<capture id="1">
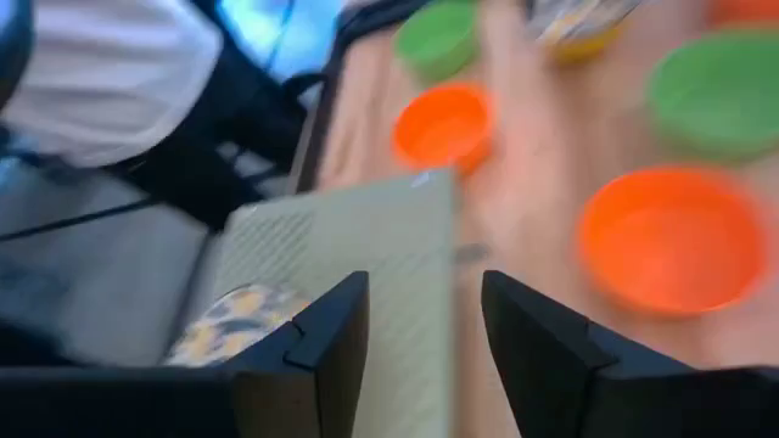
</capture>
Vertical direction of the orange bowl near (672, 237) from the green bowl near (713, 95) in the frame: down
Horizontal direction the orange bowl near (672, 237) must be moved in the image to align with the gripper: left.
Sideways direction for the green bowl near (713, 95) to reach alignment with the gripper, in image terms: left.
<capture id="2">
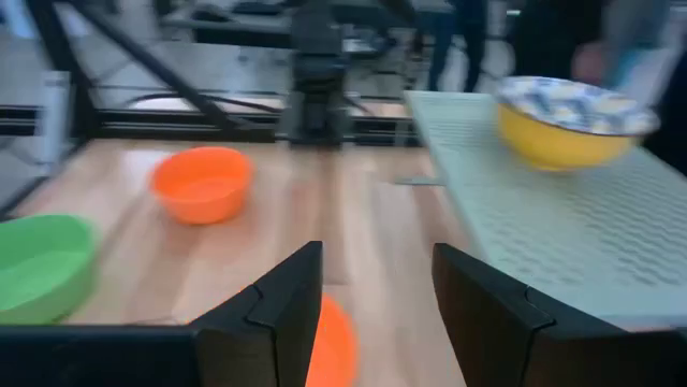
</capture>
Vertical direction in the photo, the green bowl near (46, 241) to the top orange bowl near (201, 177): up.
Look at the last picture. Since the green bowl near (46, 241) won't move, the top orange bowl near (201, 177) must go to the left in the image to meet it.
